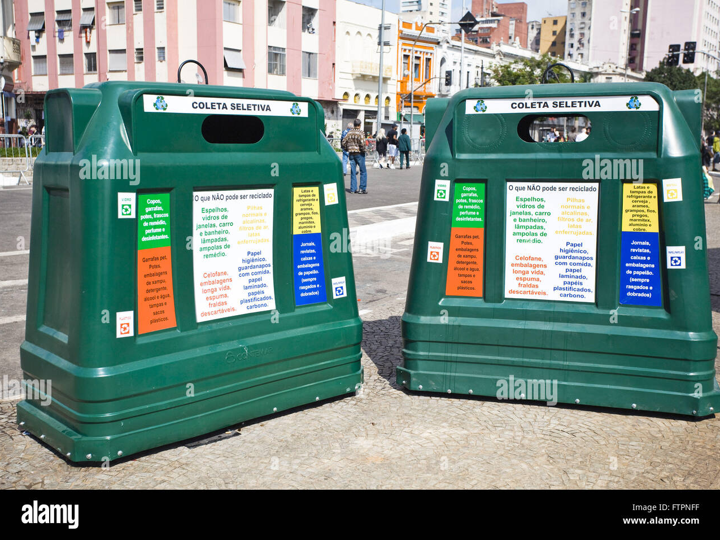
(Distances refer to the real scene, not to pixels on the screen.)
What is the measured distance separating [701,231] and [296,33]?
4836 centimetres

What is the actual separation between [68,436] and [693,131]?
12.3 feet

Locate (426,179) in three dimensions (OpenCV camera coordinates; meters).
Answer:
(0.41, -0.56, 4.37)

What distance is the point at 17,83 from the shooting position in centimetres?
5013

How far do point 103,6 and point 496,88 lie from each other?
49199 millimetres

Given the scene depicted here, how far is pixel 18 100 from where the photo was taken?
49.3 metres

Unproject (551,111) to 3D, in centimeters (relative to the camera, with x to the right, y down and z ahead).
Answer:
(112, -93, 415)

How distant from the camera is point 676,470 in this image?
3.40m

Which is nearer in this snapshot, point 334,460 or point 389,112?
point 334,460

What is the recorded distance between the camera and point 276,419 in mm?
4031

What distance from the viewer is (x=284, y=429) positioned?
12.8ft

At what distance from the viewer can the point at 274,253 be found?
13.1 ft

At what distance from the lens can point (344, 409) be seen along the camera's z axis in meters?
4.22

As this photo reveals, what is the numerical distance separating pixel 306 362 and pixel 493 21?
124 feet

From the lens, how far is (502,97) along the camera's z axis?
4.21 metres

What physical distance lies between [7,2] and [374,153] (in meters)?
18.3

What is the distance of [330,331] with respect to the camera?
4195 millimetres

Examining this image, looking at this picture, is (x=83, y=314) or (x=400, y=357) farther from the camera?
(x=400, y=357)

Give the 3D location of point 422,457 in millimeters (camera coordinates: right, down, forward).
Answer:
(309, 931, 3523)
